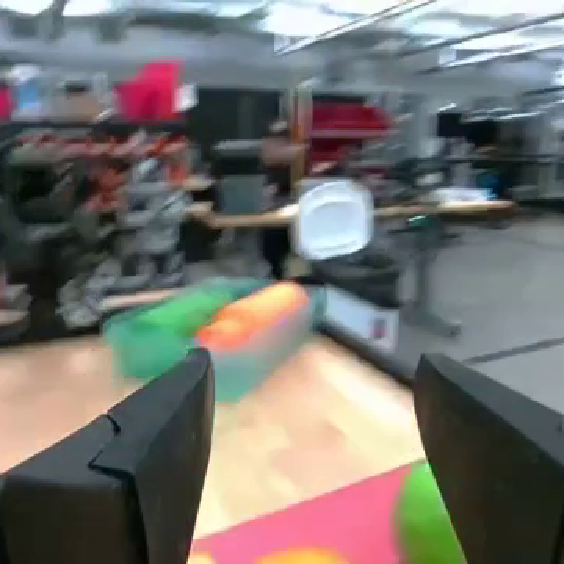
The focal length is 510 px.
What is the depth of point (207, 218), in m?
2.422
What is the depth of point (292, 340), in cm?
65.4
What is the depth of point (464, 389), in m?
0.084
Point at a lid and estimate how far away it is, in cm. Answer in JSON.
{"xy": [332, 227], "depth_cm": 241.4}
